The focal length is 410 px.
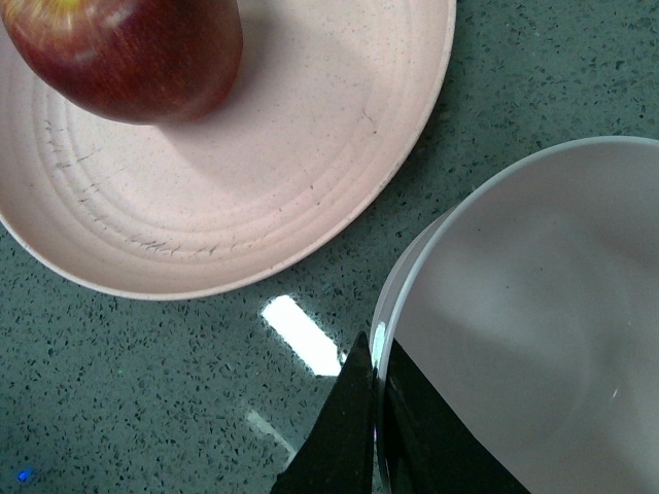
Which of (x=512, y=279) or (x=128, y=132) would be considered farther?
(x=128, y=132)

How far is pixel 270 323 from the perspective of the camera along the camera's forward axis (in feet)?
0.591

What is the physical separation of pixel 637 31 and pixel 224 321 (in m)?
0.212

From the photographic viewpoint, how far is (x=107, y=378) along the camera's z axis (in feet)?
0.626

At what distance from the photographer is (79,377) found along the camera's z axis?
194 mm

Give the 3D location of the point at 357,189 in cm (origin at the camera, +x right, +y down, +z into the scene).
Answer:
(1.1, -2.4, 16.1)

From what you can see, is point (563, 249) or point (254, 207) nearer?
point (563, 249)

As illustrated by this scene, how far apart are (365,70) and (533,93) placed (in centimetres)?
7.2

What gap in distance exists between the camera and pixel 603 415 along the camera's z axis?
14.1 centimetres

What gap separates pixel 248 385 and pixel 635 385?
14.5 centimetres

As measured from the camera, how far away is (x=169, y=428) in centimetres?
18.2

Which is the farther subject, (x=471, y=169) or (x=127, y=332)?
(x=127, y=332)

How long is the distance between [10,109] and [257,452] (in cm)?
20.4

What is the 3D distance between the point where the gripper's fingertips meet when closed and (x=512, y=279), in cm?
7.4

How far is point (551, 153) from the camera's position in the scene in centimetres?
9.0

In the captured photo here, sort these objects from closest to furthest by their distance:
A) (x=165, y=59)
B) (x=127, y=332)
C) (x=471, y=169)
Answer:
(x=165, y=59) → (x=471, y=169) → (x=127, y=332)

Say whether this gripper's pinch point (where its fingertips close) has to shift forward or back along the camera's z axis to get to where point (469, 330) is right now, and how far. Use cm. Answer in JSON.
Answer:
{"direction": "forward", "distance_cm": 4.6}

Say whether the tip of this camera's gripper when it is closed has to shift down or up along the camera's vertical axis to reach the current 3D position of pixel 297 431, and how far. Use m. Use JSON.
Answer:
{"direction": "down", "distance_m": 0.053}

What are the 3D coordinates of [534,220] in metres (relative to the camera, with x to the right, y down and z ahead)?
(0.068, -0.010, 0.135)

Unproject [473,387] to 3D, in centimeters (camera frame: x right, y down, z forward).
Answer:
(5.1, 4.8, 14.5)

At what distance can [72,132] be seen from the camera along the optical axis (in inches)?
8.07

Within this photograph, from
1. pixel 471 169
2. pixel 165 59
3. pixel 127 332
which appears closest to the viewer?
pixel 165 59

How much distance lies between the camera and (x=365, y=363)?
0.286 ft

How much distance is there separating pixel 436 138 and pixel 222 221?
0.100 metres

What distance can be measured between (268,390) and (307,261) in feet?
0.190

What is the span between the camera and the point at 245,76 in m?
0.193

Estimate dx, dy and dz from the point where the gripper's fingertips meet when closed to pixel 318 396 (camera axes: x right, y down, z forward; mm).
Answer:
(-13, 38, 70)
